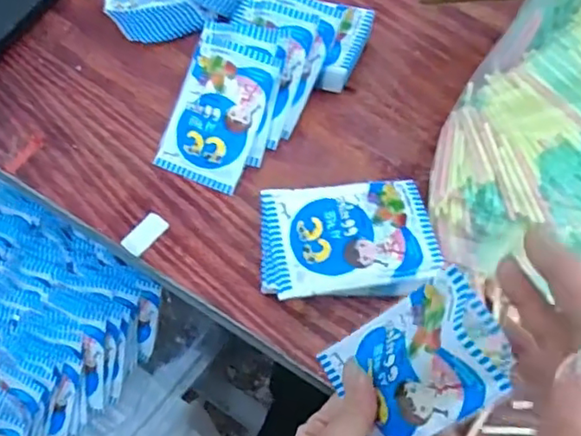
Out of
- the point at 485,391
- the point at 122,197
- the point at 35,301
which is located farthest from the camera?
the point at 35,301

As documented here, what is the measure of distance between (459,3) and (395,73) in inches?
3.78

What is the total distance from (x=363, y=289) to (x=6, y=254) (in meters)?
0.376

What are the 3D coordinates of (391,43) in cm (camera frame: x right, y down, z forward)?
(8.3, -14.4, 51.2)

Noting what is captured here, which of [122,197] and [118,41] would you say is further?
[118,41]

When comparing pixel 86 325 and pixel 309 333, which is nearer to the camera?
pixel 309 333

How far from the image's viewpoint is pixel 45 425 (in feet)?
1.803

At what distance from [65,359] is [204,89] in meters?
0.267

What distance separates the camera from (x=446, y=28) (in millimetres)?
518

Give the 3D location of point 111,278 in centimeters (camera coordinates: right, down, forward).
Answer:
(-16.2, 5.5, 56.3)

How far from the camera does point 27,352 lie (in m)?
0.541

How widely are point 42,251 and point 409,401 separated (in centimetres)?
41.9

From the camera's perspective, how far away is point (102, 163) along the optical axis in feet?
1.524

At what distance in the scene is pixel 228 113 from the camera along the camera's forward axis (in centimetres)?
44.9

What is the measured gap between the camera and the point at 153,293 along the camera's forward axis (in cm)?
56.1

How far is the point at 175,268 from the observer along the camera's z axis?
42.2cm

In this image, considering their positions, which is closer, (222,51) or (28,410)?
(222,51)

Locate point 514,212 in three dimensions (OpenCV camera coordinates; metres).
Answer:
(0.145, -0.004, 0.400)

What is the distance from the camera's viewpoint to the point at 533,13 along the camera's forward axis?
0.445m

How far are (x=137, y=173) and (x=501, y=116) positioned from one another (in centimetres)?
26.2

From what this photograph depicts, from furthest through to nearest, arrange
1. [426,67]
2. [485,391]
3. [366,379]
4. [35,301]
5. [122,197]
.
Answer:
1. [35,301]
2. [426,67]
3. [122,197]
4. [366,379]
5. [485,391]

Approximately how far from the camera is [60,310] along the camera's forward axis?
557 millimetres

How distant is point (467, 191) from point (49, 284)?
1.259ft
